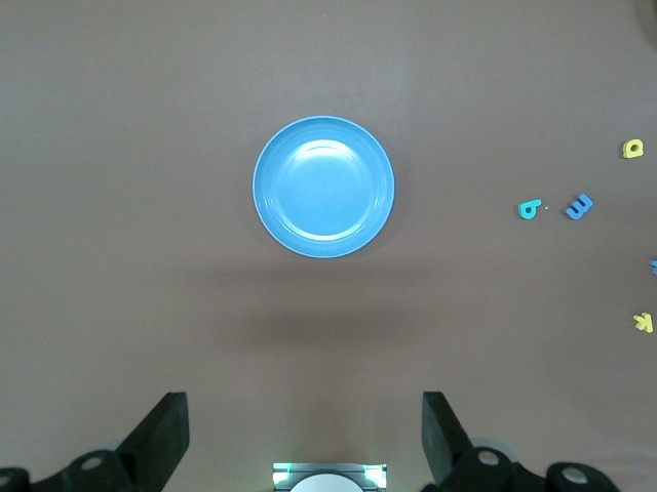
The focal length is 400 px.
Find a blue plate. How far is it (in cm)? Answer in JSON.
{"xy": [322, 186], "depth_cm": 57.2}
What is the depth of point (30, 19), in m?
0.53
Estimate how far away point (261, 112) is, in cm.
55.7
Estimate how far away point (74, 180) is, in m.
0.57
